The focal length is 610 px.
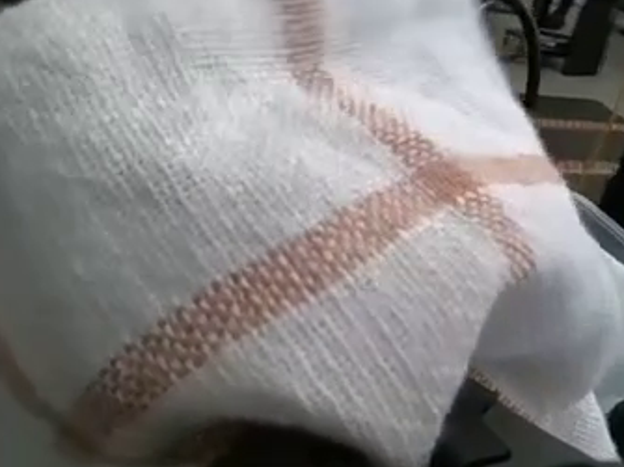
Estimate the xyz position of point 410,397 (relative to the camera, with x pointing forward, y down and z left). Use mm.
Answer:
(68, 19, -11)

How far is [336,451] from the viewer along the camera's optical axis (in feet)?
0.20

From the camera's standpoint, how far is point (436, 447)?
0.07 meters

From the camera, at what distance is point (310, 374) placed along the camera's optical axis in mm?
66

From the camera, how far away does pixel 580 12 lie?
13.401ft

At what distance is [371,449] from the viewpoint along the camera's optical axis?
0.07 m

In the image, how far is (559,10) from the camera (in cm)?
415.1

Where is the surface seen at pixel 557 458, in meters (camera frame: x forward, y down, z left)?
(0.060, 0.023, -0.025)

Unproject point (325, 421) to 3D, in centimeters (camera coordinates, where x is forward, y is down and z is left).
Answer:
(6.5, 2.0, -0.1)

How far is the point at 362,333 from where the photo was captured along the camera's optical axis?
2.69 inches

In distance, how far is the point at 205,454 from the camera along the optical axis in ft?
0.23

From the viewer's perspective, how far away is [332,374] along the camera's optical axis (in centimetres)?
6.6
